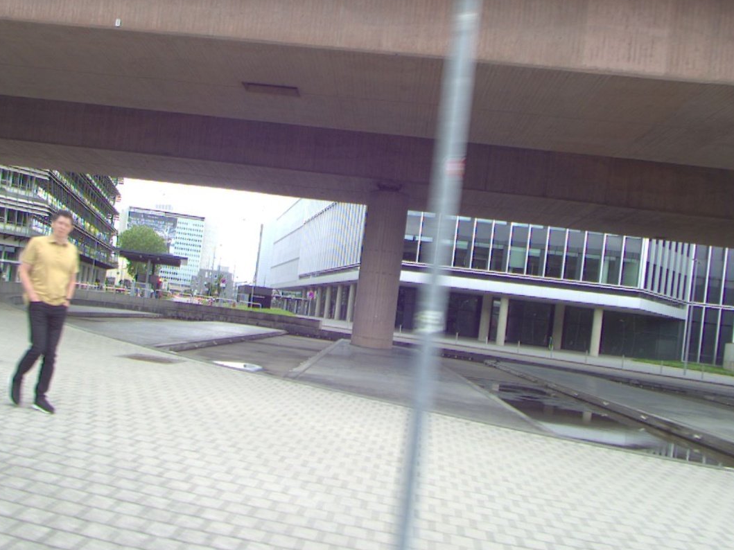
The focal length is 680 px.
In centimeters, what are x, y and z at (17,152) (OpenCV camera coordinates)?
(-1872, -634, 3555)

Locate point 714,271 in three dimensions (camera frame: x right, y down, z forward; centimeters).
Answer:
(3408, -30, 7051)

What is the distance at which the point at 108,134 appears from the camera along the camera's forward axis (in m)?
33.0

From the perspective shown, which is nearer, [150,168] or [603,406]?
[603,406]

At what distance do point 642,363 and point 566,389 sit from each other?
42.2 metres

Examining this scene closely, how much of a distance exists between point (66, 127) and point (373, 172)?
15.4 m

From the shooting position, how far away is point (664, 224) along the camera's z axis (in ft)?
115

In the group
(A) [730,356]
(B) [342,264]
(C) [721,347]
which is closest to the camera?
(A) [730,356]

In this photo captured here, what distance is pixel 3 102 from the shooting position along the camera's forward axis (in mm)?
33252

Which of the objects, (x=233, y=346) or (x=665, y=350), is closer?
(x=233, y=346)

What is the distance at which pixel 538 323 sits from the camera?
71.3 meters

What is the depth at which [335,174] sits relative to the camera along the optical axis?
32599 millimetres

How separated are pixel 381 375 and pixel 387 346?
16.3 metres

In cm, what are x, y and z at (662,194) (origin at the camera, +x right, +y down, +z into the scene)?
(1333, -346, 3239)

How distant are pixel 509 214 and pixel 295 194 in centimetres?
1161

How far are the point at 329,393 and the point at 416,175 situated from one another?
76.0 feet

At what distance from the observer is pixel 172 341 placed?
19.0 metres

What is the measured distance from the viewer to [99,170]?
124ft

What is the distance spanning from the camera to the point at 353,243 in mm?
75048

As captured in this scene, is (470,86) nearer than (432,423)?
Yes

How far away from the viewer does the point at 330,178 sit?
33361 millimetres

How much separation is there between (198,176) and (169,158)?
3742mm

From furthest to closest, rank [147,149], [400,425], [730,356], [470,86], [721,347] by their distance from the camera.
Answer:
1. [721,347]
2. [730,356]
3. [147,149]
4. [400,425]
5. [470,86]
